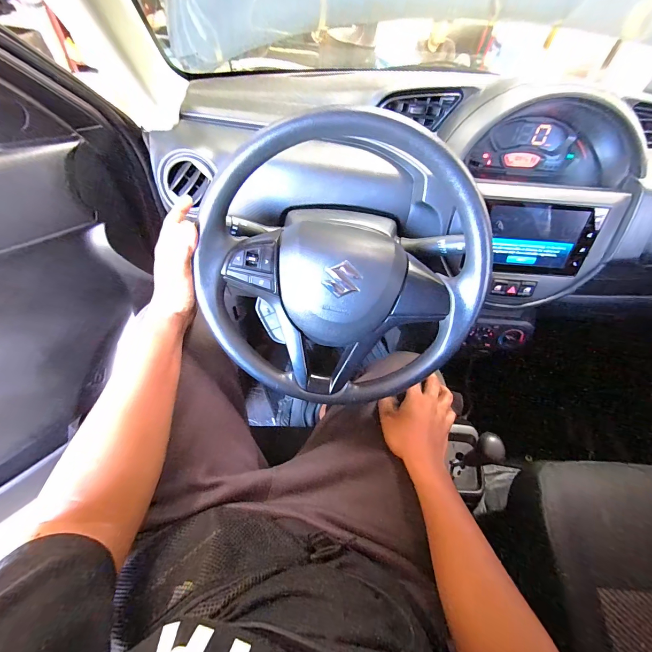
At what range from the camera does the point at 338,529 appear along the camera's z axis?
0.395 m

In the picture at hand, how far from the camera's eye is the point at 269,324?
1.428ft

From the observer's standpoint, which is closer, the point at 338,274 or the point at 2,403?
the point at 338,274

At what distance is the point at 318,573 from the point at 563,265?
0.578 meters

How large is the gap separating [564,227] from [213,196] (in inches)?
20.64

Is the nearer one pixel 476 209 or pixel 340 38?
pixel 476 209

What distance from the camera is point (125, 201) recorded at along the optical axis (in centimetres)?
60.8

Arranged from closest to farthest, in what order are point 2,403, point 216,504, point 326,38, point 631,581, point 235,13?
point 216,504 < point 631,581 < point 2,403 < point 235,13 < point 326,38

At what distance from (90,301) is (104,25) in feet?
1.530

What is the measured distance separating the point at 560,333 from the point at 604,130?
1.367ft

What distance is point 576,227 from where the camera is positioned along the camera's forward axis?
0.499 m

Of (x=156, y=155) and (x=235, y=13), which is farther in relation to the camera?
(x=235, y=13)

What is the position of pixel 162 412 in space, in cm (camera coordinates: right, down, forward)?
(-19.6, 10.4, 38.2)

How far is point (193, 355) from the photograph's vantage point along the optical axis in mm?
463

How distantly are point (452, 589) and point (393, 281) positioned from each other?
1.221 feet

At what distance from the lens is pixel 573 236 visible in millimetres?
504

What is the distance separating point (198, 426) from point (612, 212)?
68.6 centimetres

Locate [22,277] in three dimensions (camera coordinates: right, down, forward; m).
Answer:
(-0.509, -0.082, 0.533)

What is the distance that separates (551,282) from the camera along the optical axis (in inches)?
21.25

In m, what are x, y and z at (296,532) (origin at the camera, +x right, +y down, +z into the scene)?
(-0.036, 0.251, 0.387)

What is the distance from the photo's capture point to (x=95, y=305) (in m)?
0.644

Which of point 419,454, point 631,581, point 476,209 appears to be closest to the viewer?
point 476,209

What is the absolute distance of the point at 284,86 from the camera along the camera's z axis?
0.533 meters
